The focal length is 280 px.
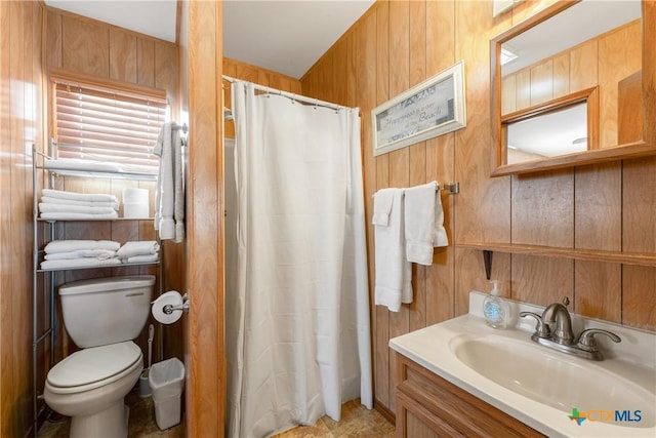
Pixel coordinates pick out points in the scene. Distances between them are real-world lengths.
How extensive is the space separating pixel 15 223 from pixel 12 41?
853 mm

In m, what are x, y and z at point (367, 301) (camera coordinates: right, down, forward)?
(0.24, 0.51, 1.72)

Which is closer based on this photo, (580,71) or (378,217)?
(580,71)

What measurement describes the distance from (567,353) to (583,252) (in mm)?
307

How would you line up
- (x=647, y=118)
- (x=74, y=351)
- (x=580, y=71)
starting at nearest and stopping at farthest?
(x=647, y=118), (x=580, y=71), (x=74, y=351)

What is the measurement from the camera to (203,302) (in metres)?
1.05

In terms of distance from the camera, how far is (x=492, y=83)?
3.51 ft

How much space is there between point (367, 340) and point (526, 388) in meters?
0.93

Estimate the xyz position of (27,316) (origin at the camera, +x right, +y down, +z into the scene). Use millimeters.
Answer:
(-1609, 521, 1489)

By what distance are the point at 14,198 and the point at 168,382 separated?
4.06ft

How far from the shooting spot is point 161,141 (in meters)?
1.34

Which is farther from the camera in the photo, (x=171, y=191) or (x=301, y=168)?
(x=301, y=168)

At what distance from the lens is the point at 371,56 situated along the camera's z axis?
1.71 m

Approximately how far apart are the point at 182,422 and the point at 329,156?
178 cm

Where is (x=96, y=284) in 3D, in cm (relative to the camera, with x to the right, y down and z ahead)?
(-139, 39, 167)

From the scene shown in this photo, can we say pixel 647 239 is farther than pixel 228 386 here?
No

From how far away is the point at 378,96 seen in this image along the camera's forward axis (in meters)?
1.67

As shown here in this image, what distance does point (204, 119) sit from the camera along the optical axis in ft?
3.44

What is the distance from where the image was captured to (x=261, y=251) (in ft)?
4.84

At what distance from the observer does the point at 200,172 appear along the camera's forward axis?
3.42 feet

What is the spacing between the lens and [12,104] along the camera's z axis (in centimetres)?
130

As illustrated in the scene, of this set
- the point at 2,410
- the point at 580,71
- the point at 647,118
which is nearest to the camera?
the point at 647,118

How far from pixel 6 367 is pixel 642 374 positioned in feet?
7.59
